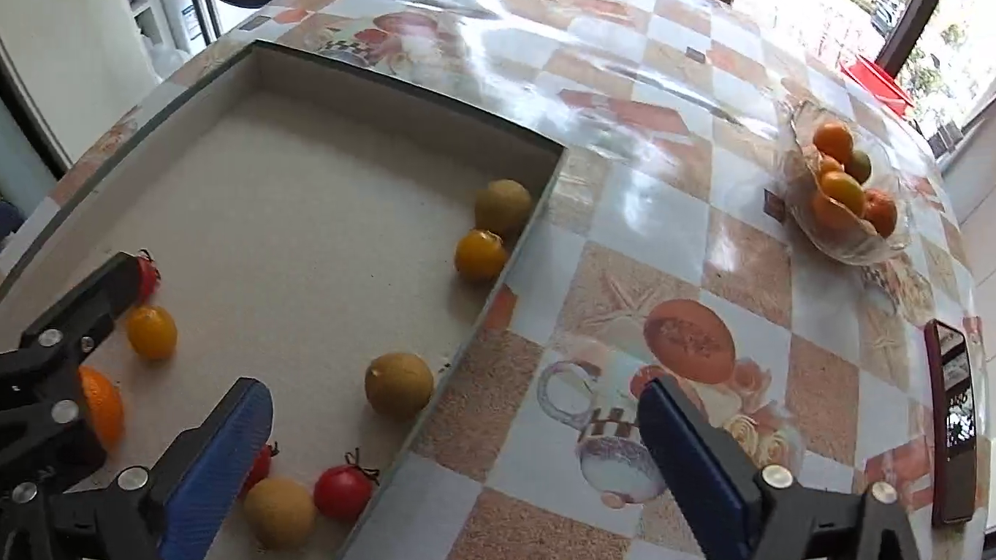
Moving the small orange located at [479, 259] toward the bowl located at [799, 157]: is that a move to the left or to the right in this view? Answer in JSON. Answer: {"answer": "right"}
To get the tray located at [296, 197] over to the bowl located at [799, 157], would it have to go right or left in the image? Answer in JSON. Answer: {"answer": "right"}
When the tray located at [296, 197] is moved over to the yellow round fruit located at [397, 381], does it end up farther from the camera or closer to it? Answer in JSON. Answer: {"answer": "closer"}
